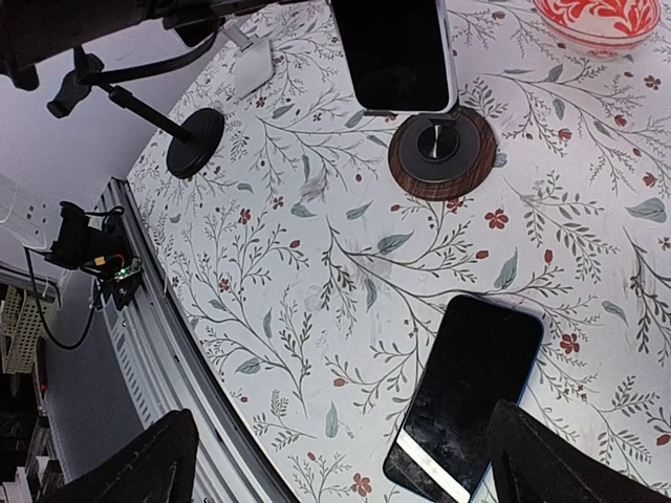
Are my finger tips less than 180 millimetres off from the phone stand located at [441, 154]? Return a boolean.
False
